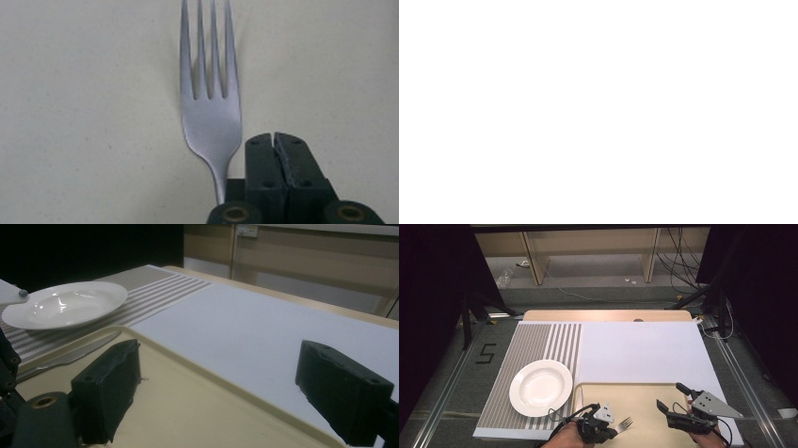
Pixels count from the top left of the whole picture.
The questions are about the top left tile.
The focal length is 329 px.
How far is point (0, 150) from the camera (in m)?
0.117
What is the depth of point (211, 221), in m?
0.068
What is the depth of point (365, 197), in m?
0.140
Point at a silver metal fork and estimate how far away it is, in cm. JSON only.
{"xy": [211, 105], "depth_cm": 13.8}
